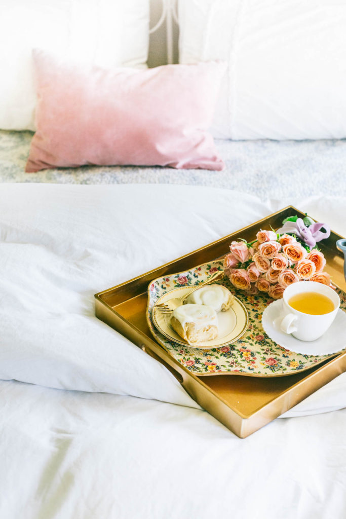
The real width of the white teacup is roughly 9cm.
From one end to the other, the small floral dessert plate located at [225, 322] is roughly 16cm.
The bouquet of roses has a depth from the camera of 134cm.
The maximum extent of the pink velvet pillow located at [123, 115] is roughly 45cm.
The real-world distance between the pink velvet pillow located at [123, 115] and the bouquet of roses located at [279, 258] is approximately 72cm.
